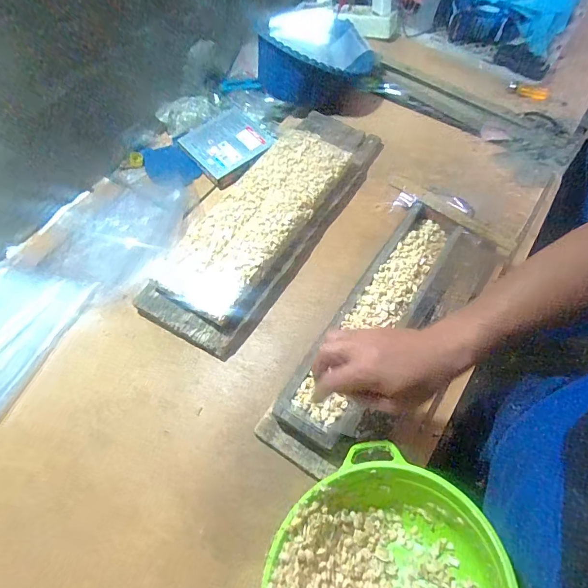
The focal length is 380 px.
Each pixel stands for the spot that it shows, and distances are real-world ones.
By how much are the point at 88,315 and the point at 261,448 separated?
33.3cm

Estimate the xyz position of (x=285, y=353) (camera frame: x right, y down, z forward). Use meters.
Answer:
(-0.010, 0.088, 0.554)

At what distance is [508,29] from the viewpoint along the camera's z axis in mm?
778

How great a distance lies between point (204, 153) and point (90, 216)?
0.228m

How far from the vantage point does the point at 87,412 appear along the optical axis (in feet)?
1.755

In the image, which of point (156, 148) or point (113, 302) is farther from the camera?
point (156, 148)

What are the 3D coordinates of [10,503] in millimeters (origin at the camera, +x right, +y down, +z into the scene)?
(-346, 258, 484)

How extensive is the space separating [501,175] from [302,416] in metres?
0.585

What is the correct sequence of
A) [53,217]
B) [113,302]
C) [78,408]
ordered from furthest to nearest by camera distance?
1. [53,217]
2. [113,302]
3. [78,408]

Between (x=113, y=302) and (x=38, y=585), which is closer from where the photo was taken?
(x=38, y=585)

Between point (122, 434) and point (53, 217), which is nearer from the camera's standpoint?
point (122, 434)

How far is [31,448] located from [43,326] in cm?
17.4

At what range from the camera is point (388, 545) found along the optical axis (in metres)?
0.394

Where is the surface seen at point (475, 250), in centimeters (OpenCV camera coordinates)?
(28.0, -6.7, 56.7)

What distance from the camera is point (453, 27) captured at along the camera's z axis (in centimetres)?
79.3

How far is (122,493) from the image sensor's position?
0.483 m

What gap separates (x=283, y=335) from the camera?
22.44 inches

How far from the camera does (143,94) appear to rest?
718mm

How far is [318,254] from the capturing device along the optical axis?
2.092ft

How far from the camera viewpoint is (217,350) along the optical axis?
54.8 centimetres

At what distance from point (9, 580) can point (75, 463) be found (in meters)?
0.128

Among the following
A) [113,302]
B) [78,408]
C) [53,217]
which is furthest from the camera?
[53,217]

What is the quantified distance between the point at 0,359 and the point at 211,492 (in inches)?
14.58
